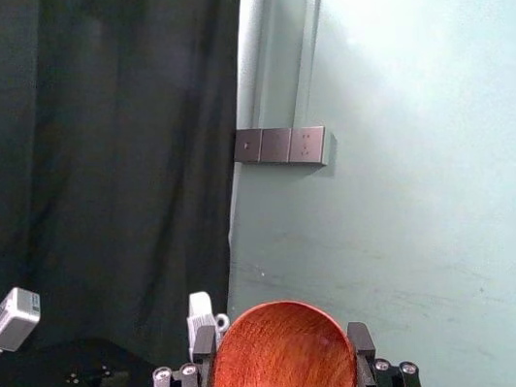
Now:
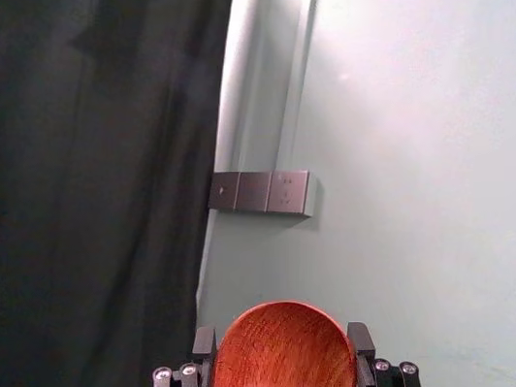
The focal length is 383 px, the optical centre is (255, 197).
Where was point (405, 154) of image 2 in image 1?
[407, 110]
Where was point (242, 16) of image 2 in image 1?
out of view
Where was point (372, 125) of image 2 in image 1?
[378, 85]
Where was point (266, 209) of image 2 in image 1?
[288, 160]
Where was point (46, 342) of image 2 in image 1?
[112, 279]
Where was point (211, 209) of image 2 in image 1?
[237, 162]
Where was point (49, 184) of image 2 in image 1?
[104, 147]
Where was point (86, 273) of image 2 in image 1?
[139, 221]
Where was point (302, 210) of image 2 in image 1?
[319, 160]
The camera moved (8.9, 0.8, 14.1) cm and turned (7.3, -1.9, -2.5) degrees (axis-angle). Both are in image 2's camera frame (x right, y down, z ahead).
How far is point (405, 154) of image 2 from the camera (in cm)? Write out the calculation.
Same point in image 1: (407, 110)
Lens distortion: small
Without the rotation = (407, 110) rotated by (-7.3, 1.9, 2.5) degrees = (421, 166)
Shift in x = 421 − 405 = 16 px
Pixels from centre = 421 − 255 = 166 px
Depth = (focal length × move right − pixels from centre × move ahead) ÷ shift = (383 × 8.9 − 166 × 14.1) ÷ 16 = (3408.7 − 2340.6) ÷ 16 = 1068.1 ÷ 16 = 66.8 cm
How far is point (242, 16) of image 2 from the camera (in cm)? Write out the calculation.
Same point in image 1: out of view, so can't triangulate
Estimated depth ≈ 99.2 cm
